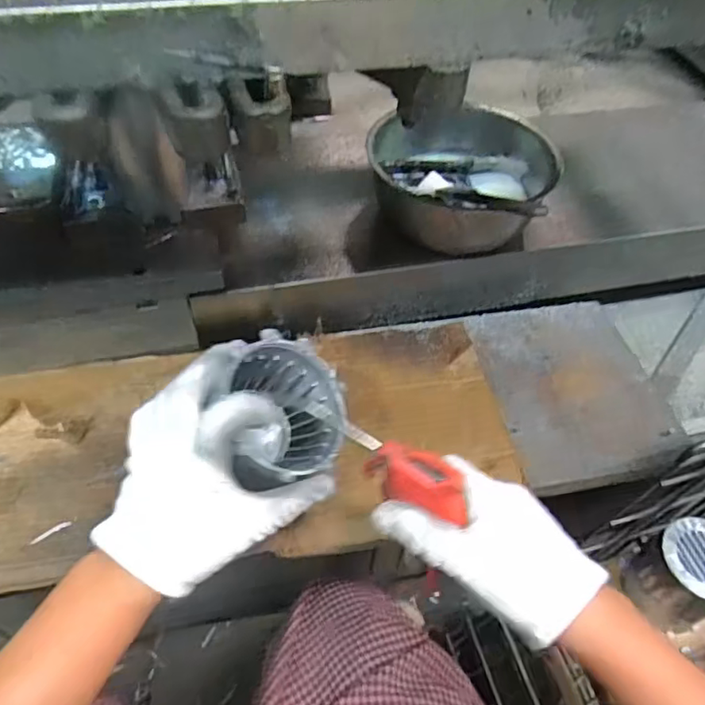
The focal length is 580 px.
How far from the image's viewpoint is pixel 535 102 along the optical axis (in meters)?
1.022

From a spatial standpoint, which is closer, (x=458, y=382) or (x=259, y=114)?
(x=259, y=114)

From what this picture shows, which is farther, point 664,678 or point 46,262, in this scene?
point 46,262

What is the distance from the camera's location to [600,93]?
1.064 m

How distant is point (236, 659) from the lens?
100.6cm

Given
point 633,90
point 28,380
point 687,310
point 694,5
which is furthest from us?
point 633,90

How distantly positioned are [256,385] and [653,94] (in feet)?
3.399

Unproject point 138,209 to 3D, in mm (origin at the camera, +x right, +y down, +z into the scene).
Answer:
(-187, -125, 505)

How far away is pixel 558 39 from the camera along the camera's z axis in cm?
34.3

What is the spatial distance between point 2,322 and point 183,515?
262 mm

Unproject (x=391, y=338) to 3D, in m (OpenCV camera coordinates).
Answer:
(0.039, -0.014, 0.576)

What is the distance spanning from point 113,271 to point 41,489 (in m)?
0.188

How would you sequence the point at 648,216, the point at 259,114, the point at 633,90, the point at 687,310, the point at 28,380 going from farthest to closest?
the point at 633,90
the point at 687,310
the point at 648,216
the point at 28,380
the point at 259,114

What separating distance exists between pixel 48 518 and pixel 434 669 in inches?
14.41

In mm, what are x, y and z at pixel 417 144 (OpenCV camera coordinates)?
(68, -215, 598)

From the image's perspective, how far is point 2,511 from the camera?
45.1cm

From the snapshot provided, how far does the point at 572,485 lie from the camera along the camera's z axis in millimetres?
498

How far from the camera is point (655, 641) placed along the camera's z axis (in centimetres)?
31.2

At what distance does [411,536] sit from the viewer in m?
0.341

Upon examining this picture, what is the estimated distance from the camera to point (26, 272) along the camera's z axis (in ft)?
1.564

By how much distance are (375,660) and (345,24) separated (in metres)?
0.516

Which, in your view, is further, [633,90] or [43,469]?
[633,90]

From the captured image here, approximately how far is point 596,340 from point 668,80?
0.815m
